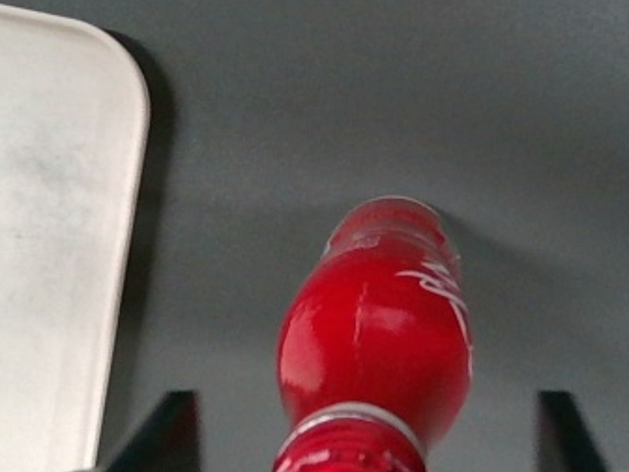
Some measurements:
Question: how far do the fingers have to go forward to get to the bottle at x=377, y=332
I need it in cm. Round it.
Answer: That'd be 1 centimetre.

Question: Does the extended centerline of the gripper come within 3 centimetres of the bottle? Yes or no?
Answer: Yes

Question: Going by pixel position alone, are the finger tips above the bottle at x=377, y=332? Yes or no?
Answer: No.

